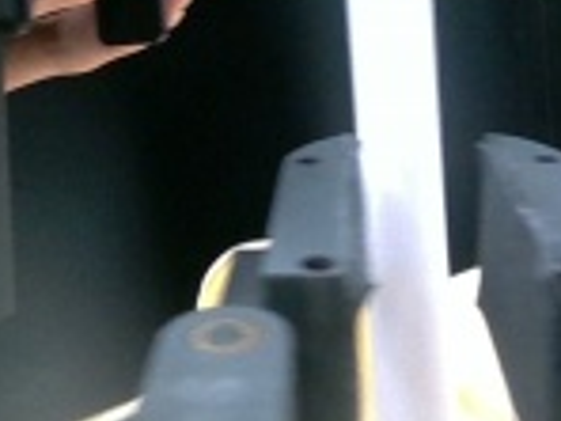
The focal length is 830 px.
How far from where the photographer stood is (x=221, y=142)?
3.165 ft

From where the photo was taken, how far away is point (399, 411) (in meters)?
0.12

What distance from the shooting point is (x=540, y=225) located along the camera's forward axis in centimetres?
8.1

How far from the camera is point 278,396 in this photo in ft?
0.21

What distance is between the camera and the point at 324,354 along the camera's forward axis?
0.08 meters

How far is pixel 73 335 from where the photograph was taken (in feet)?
2.87

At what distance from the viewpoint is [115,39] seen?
0.21m

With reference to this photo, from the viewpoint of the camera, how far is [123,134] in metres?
0.89

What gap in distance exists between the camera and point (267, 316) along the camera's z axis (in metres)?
0.07

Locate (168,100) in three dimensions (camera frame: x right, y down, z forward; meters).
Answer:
(-0.121, -0.122, 0.917)
